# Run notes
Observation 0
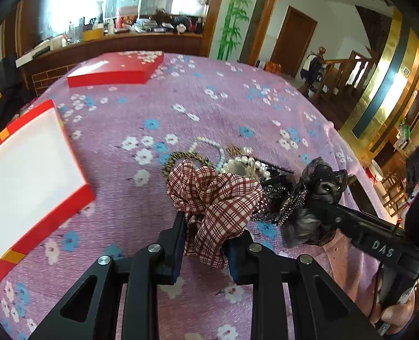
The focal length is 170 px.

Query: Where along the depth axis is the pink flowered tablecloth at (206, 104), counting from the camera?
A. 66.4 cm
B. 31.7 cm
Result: B
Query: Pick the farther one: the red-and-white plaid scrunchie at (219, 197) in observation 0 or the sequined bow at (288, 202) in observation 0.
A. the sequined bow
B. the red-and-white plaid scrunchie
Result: A
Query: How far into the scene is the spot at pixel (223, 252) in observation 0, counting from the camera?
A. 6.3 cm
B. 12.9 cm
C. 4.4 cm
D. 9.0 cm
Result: D
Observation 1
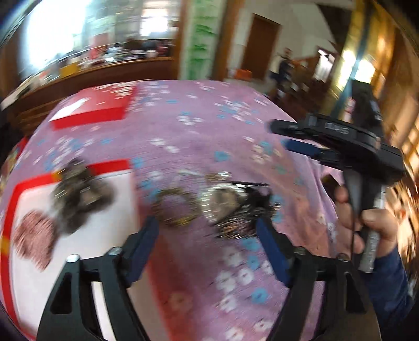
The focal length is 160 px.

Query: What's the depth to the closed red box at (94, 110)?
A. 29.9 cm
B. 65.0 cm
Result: A
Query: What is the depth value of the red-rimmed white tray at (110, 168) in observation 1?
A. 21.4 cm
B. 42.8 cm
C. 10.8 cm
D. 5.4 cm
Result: A
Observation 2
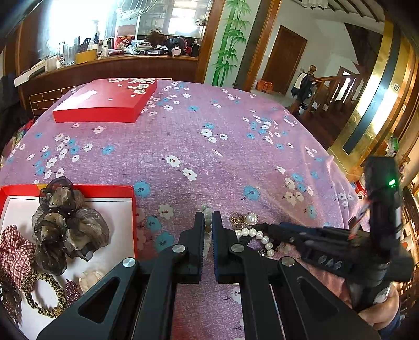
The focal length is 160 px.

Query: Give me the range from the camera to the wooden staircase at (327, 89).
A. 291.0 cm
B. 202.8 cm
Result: B
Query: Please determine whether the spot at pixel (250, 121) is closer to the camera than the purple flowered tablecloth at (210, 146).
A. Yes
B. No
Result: B
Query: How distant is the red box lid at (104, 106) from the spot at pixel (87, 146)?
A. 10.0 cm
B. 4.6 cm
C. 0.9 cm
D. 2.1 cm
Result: A
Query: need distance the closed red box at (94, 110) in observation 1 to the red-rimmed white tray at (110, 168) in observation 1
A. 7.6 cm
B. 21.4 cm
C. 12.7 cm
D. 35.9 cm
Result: B
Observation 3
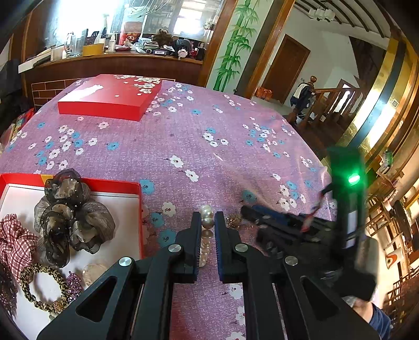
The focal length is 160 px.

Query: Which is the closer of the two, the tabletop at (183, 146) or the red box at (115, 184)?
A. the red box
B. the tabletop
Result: A
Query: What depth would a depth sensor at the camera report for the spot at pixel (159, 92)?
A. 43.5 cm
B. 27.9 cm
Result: A
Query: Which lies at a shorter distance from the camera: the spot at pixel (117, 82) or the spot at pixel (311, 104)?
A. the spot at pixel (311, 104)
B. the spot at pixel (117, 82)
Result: B
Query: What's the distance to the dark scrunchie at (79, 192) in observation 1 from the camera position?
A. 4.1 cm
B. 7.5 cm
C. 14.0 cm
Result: C
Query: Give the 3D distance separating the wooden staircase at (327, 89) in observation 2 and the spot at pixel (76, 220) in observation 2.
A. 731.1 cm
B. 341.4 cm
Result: B
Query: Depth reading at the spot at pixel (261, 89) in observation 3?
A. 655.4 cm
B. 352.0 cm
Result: B
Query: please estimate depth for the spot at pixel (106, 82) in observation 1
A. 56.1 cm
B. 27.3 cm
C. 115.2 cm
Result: A
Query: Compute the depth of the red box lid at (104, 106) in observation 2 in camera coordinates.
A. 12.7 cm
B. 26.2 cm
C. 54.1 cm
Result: B
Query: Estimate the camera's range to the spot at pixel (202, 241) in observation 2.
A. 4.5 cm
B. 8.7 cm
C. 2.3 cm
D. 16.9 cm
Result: B
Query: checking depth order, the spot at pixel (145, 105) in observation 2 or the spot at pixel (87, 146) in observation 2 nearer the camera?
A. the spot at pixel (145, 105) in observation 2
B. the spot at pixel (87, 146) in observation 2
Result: B
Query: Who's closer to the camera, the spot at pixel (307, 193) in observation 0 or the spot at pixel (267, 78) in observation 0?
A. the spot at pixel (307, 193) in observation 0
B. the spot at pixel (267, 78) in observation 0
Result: A
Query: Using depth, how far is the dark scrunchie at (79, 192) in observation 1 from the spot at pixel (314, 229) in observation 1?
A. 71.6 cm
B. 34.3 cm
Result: B
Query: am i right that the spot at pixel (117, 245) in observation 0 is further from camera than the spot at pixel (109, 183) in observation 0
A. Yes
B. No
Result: B
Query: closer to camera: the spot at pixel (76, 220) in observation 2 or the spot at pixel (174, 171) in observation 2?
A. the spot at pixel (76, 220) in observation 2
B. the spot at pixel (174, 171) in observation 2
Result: A
